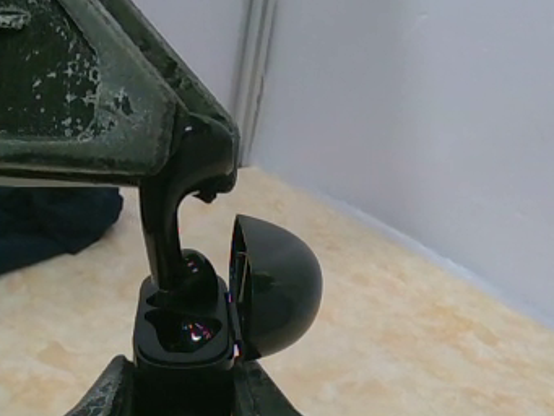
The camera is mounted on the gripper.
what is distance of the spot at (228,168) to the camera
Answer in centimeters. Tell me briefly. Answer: The camera is separated from the spot at (228,168) by 11.2 centimeters.
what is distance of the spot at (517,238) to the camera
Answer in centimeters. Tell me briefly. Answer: The camera is separated from the spot at (517,238) by 70.3 centimeters.
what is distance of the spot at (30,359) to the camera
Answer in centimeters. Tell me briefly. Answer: The camera is separated from the spot at (30,359) by 45.4 centimeters.
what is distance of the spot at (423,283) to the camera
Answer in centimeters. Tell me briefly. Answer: The camera is separated from the spot at (423,283) by 70.5 centimeters.
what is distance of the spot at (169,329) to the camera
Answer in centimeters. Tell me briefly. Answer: The camera is separated from the spot at (169,329) by 12.2 centimeters.
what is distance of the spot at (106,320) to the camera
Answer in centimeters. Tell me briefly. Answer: The camera is separated from the spot at (106,320) by 52.2 centimeters.
